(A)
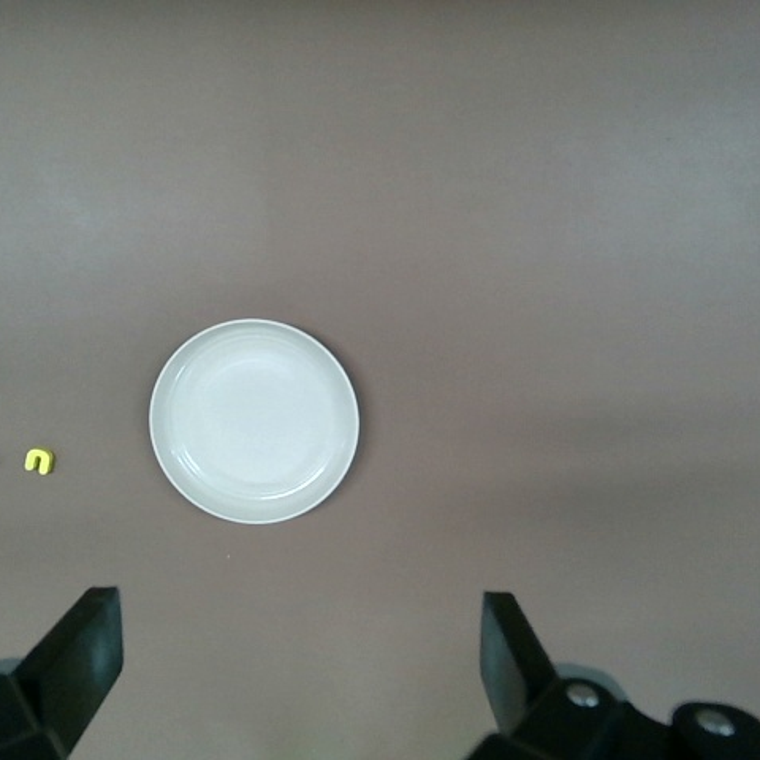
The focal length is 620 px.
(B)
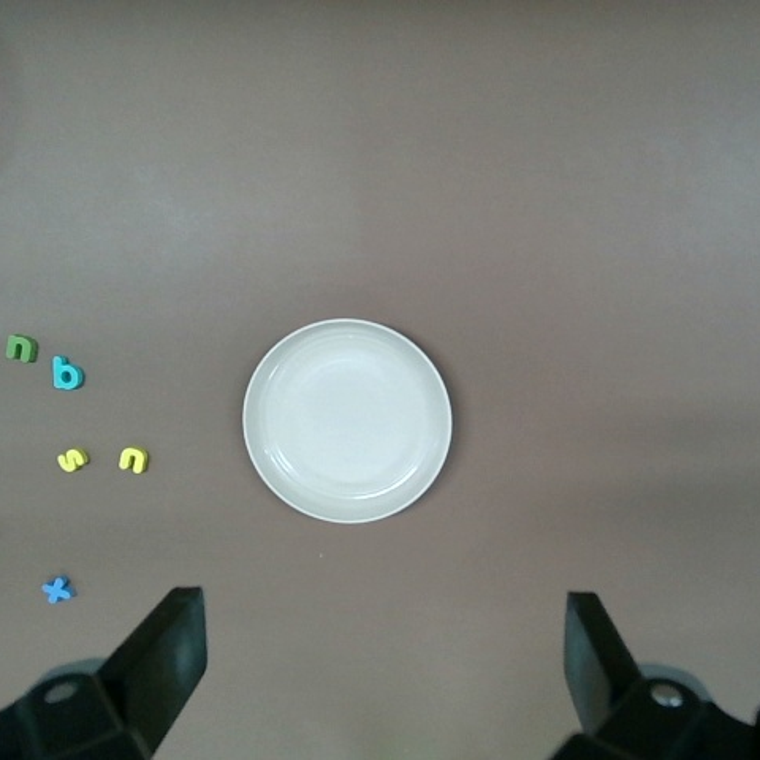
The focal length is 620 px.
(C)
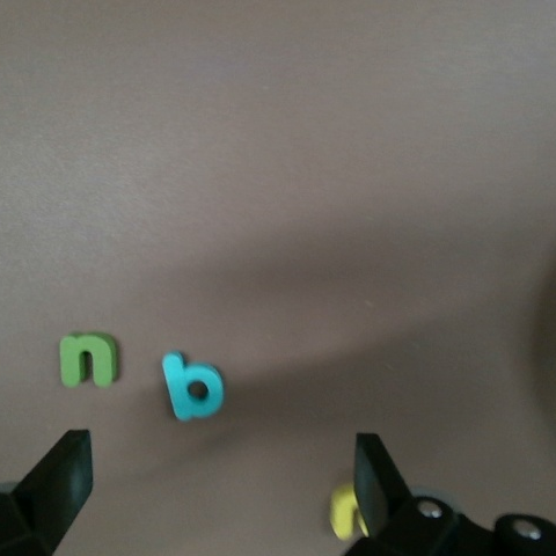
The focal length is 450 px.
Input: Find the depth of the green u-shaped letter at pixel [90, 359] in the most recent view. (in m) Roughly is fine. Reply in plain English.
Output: The green u-shaped letter at pixel [90, 359] in the most recent view is at a depth of 0.21 metres.
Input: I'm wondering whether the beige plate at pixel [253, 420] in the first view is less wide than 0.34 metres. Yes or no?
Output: Yes.
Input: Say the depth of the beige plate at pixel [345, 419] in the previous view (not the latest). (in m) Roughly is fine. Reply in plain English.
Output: In camera coordinates, the beige plate at pixel [345, 419] in the previous view (not the latest) has a depth of 0.60 metres.
